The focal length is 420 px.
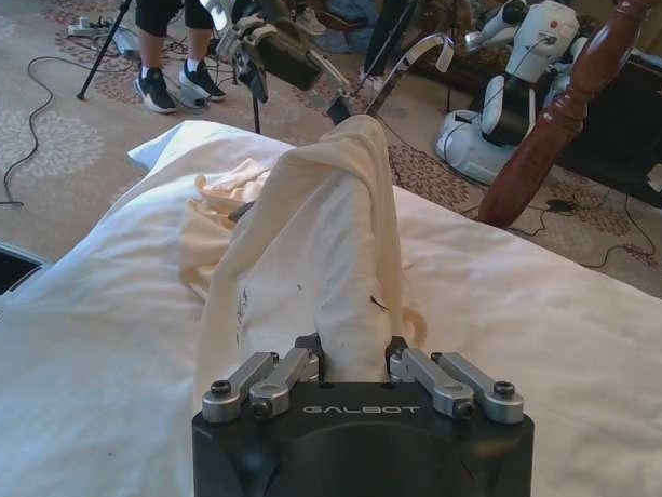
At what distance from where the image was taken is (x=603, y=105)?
2880mm

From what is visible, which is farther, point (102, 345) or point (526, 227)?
point (526, 227)

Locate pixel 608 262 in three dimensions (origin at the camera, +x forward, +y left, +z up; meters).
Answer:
(2.312, -1.523, -0.074)

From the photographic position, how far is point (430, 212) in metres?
0.840

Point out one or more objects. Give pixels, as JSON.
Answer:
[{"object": "cloth", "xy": [320, 268]}]

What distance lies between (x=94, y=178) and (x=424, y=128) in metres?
2.090

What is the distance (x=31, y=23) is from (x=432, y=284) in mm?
2793

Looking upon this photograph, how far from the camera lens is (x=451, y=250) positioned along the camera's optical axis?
78.0 centimetres

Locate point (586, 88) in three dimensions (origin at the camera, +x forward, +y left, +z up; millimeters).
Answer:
(828, -504, 316)

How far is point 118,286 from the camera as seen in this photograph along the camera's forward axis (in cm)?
52.3

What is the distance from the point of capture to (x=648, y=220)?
2.900 m

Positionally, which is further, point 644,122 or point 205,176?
point 644,122

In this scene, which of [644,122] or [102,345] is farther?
[644,122]

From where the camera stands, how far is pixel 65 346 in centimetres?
45.3

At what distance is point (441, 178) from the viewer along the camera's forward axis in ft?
7.943

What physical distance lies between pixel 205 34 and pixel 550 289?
6.604 feet

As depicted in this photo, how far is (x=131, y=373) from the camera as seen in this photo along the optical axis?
44.9 centimetres

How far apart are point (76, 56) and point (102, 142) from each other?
0.818 meters
